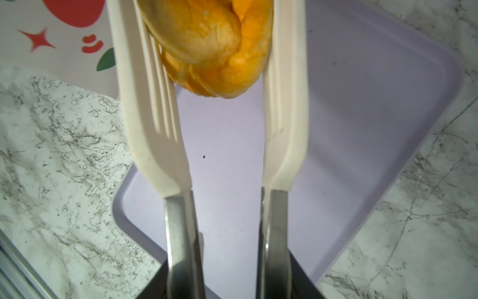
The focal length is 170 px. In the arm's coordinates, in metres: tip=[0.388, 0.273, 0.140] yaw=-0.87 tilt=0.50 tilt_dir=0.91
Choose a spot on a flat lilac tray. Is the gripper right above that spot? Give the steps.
Flat lilac tray: pixel (336, 104)
Spot straight below the gripper: (244, 189)
Offset right in the image ~ 0.109 m
Offset up in the image ~ 0.099 m
Image right, in the arm's axes = (cos(yaw), sin(yaw)) = (cos(-0.87), sin(-0.87)) = (0.645, -0.764)
Image up, in the arm's axes = (-sin(yaw), cos(yaw)) = (0.764, 0.645)
Move = offset right * image right + offset up * image up = 0.109 * (0.645, -0.764) + 0.099 * (0.764, 0.645) = (0.146, -0.019) m
New position = tip + move = (0.388, 0.273) + (0.146, -0.019) = (0.534, 0.254) m
Distance to move = sqrt(0.146**2 + (-0.019)**2) = 0.147 m
Lined up (within 0.02 m)? 0.147 >= 0.02, so no
